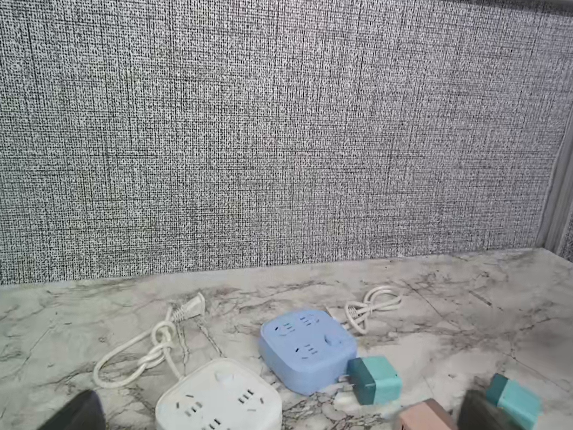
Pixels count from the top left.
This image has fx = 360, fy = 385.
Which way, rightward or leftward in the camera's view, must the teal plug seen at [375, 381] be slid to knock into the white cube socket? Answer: leftward
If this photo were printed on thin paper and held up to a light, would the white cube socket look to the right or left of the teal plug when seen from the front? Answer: left
